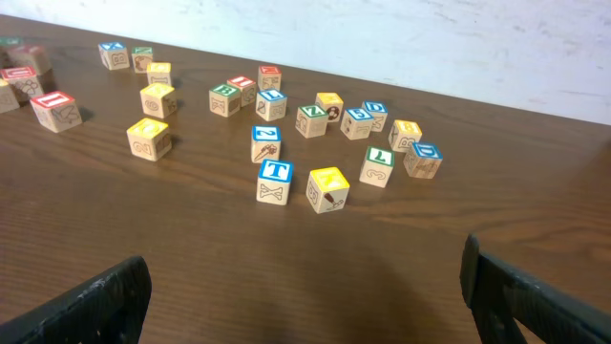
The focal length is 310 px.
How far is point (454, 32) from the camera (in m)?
0.501
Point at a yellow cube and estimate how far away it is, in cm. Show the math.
Position in the image: (149, 138)
Endpoints: (145, 118), (153, 160)
Apparent size = sqrt((153 - 145)**2 + (160 - 118)**2) = 43 px
Physical size ~ 4.5 cm
Distance = focal length * physical size / apparent size = 310 * 4.5 / 43 = 32.4 cm
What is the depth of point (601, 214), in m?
0.353
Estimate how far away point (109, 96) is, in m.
0.408
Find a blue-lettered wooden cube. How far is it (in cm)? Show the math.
Position in the image: (265, 139)
Endpoints: (251, 144), (280, 144)
Apparent size = 280 - 251 = 29 px
Physical size ~ 3.0 cm
Distance = focal length * physical size / apparent size = 310 * 3.0 / 29 = 32.1 cm
